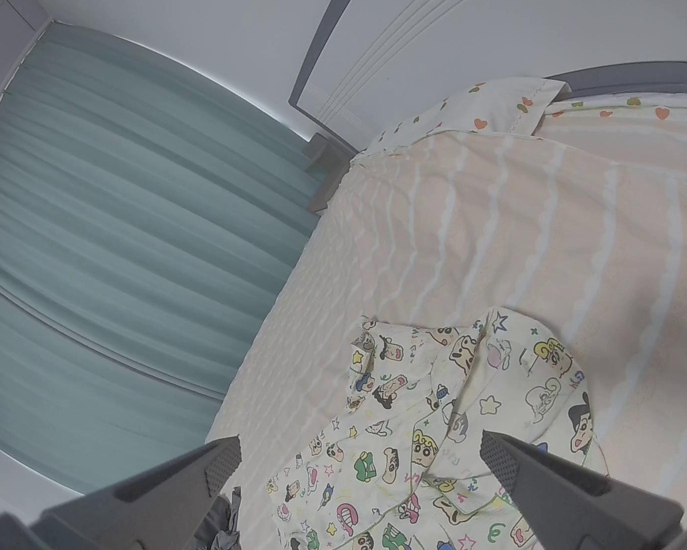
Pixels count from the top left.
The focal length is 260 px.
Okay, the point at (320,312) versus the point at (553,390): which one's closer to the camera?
The point at (553,390).
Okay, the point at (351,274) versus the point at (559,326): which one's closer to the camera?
The point at (559,326).
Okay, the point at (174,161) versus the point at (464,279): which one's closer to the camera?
The point at (464,279).
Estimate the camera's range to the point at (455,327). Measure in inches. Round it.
~13 inches.
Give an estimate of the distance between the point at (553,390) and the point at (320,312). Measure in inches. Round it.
~25 inches.
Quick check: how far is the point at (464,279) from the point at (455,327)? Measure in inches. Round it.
~3 inches.
